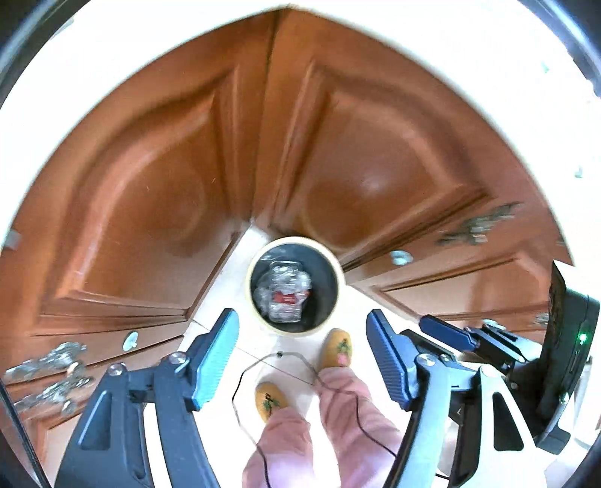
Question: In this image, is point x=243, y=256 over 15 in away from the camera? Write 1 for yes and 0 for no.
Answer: 1

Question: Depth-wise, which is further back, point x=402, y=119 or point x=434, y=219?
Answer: Point x=434, y=219

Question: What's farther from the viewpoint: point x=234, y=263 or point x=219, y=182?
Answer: Point x=234, y=263

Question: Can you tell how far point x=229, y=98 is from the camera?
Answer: Approx. 7.8 in

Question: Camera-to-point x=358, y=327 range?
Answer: Approx. 31.0 in

